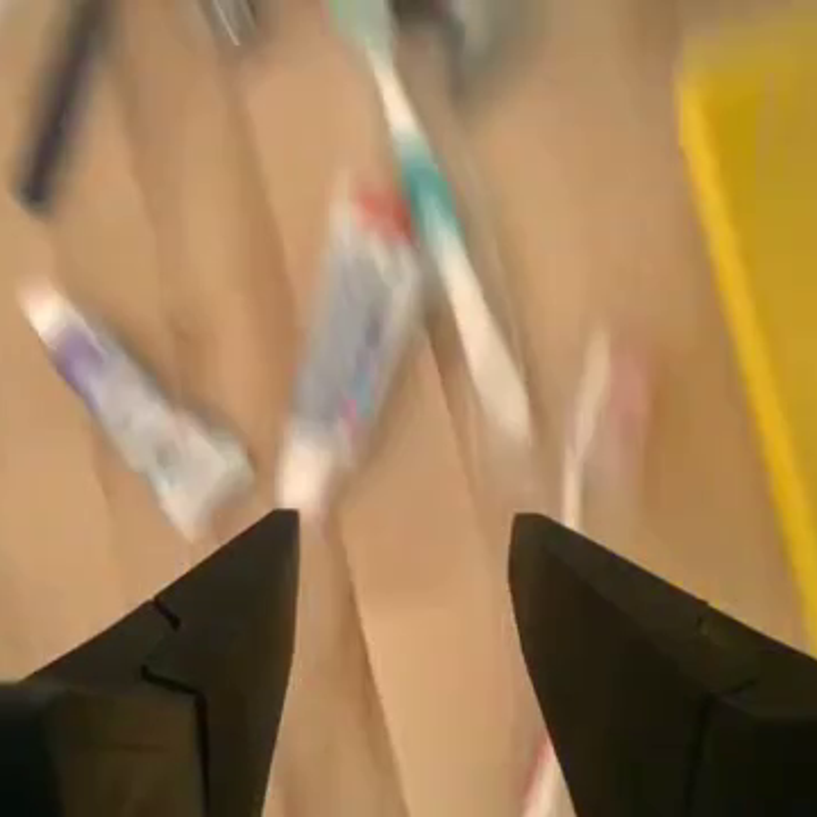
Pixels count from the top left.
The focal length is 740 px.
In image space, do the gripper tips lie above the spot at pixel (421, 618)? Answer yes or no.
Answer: Yes.
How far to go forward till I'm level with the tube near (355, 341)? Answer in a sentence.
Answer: Looking down the gripper's axis, the fingertips are behind the tube near (355, 341) by 117 mm.
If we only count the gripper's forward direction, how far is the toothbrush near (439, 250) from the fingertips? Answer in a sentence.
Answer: Along the tool axis, the toothbrush near (439, 250) sits beyond the tool tip by 134 mm.
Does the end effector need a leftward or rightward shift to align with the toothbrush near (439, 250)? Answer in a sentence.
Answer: In the photo, the toothbrush near (439, 250) is found to the right of the gripper.
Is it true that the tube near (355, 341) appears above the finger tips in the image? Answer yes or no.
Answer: Yes.
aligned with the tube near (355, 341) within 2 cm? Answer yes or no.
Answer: yes
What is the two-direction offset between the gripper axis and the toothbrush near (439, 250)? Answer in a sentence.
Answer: To line the gripper up with the toothbrush near (439, 250) in its own frame, it should move 16 mm right and 23 mm up.
